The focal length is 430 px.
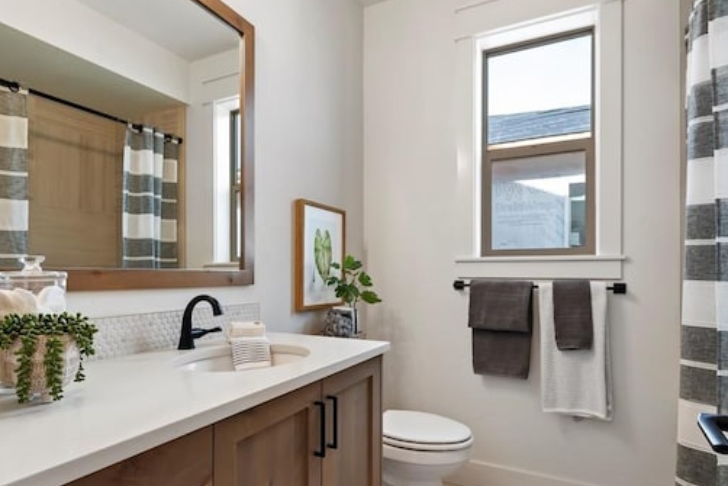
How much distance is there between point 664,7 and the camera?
6.37ft

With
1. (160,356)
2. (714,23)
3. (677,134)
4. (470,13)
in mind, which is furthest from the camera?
(470,13)

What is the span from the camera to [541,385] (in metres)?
2.02

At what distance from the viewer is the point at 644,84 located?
1.96 metres

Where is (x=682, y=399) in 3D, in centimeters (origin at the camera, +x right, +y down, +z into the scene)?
(119, 59, 159)

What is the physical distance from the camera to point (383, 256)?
2478 millimetres

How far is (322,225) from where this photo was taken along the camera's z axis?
2.10 meters

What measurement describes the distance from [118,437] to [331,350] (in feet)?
2.41

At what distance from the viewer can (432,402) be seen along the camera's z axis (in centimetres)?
228

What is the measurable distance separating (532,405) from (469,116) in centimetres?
150

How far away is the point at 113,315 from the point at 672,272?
2.13 m

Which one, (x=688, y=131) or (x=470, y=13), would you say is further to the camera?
(x=470, y=13)

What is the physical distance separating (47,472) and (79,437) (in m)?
0.09

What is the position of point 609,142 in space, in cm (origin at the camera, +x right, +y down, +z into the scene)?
(112, -45, 200)

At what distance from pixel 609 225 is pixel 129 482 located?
205 centimetres

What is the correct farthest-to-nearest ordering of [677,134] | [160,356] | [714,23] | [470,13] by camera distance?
[470,13] → [677,134] → [714,23] → [160,356]

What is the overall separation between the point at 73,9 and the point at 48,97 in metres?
0.26

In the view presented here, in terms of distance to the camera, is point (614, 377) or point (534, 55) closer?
point (614, 377)

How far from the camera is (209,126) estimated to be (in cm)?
151

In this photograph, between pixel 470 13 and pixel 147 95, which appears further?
pixel 470 13

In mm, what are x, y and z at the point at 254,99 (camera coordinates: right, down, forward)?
(-435, -563, 1733)

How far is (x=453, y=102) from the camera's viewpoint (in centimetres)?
235

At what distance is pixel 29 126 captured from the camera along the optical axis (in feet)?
3.32
